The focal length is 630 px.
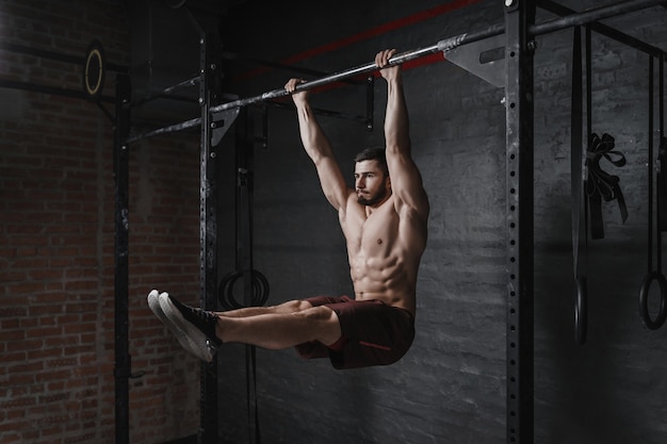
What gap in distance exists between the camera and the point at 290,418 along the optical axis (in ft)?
15.9

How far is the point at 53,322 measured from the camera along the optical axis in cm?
484

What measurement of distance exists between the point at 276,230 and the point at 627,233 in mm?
2778

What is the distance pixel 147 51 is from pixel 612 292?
12.2 feet

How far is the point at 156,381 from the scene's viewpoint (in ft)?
17.9

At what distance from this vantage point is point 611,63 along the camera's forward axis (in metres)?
3.03

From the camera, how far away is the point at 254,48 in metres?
5.37

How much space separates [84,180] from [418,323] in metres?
2.94

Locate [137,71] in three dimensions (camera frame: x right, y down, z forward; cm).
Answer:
(-153, -118, 490)

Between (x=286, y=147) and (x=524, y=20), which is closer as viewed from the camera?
(x=524, y=20)

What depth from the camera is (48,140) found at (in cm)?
489

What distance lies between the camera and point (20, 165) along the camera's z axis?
15.5ft

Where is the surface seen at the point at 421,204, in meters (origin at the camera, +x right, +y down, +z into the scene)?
(0.42, -0.08, 2.99)

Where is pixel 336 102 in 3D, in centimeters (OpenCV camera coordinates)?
(2, -87, 458)

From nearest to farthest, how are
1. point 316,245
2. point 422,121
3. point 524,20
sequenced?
point 524,20, point 422,121, point 316,245

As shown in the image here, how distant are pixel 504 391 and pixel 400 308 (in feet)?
3.01

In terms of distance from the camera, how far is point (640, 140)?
2.91m

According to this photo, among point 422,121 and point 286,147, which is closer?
point 422,121

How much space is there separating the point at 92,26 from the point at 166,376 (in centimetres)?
304

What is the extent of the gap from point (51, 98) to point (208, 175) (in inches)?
89.0

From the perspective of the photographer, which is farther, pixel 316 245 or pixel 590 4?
pixel 316 245

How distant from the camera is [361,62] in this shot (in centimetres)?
437

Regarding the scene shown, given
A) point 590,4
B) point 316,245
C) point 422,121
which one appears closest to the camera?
point 590,4
